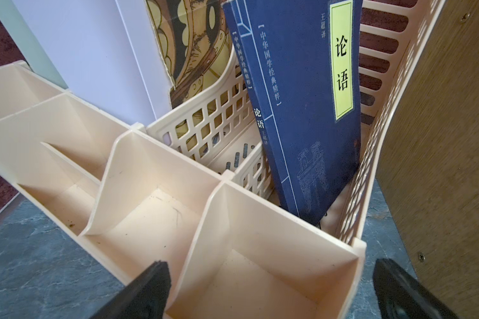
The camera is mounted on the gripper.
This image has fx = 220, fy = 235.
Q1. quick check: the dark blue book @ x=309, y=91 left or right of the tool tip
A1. The dark blue book @ x=309, y=91? right.

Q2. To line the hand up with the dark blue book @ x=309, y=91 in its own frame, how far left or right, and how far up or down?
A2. Move the gripper 3.0 centimetres right and 4.8 centimetres up.

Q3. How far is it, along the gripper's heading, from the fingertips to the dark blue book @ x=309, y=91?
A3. Looks like 11.2 centimetres.

